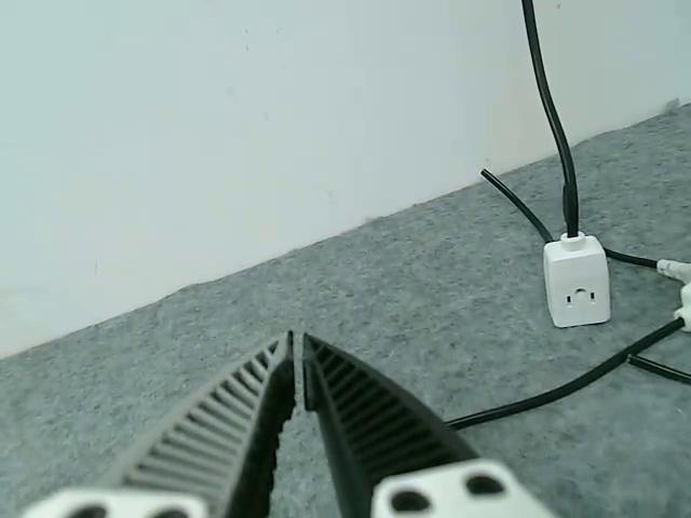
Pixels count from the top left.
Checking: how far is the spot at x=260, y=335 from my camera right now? about 0.367 metres
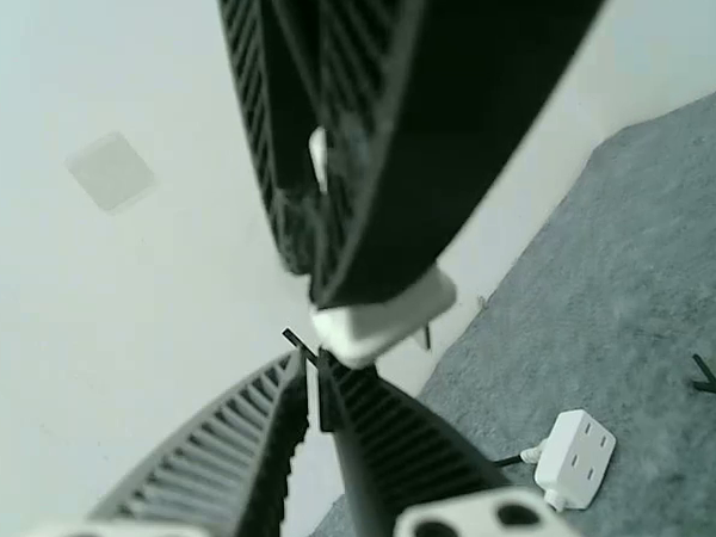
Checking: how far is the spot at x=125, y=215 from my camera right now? about 0.486 metres
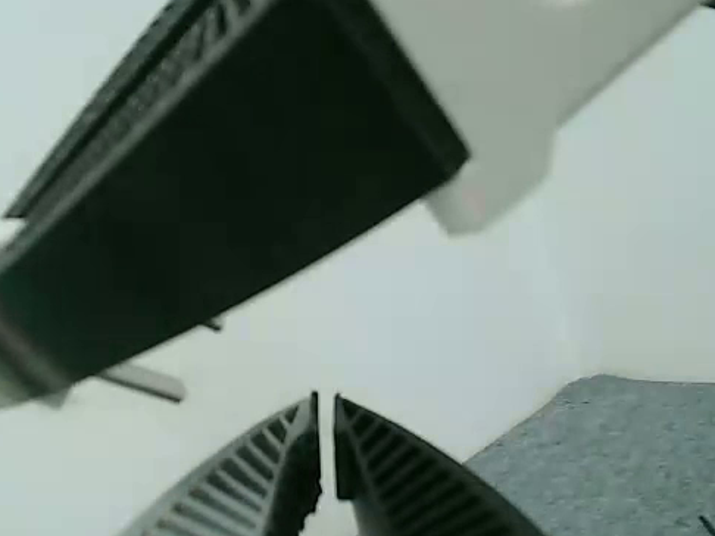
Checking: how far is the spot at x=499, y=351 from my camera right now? about 0.762 metres
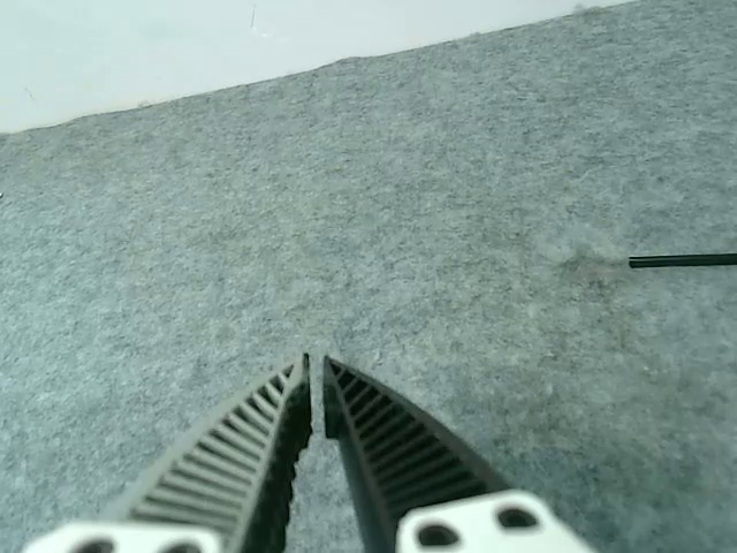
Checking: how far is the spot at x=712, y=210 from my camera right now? about 0.257 metres
